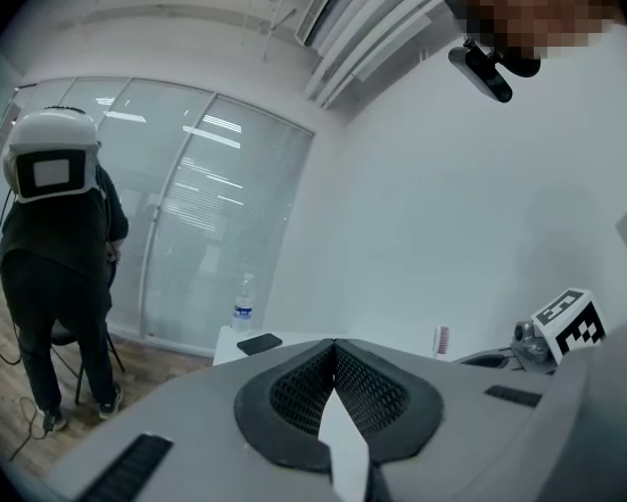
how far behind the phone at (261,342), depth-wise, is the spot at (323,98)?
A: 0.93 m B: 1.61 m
A: 0.93 m

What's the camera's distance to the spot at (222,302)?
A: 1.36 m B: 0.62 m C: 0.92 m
A: 1.36 m

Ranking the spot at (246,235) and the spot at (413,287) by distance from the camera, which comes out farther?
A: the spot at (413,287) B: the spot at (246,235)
B: the spot at (246,235)

